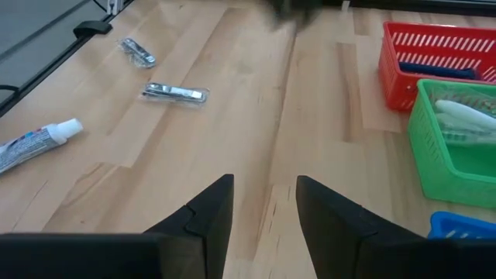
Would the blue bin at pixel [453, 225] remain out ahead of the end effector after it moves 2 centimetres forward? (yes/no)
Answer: Yes
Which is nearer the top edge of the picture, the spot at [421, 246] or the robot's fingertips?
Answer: The robot's fingertips are closer to the top edge than the spot at [421, 246].
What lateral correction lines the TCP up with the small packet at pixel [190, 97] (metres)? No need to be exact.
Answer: Roughly 0.08 metres to the left for the small packet at pixel [190, 97].
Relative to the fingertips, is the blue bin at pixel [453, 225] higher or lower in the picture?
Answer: In the picture, the blue bin at pixel [453, 225] appears lower than the fingertips.
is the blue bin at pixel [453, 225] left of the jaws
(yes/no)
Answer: No
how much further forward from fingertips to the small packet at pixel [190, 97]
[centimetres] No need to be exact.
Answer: Still 21 centimetres.
